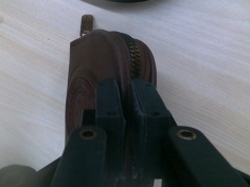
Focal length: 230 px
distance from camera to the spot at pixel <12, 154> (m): 0.21
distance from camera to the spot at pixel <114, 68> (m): 0.12
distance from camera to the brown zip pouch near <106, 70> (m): 0.13
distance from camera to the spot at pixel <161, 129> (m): 0.08
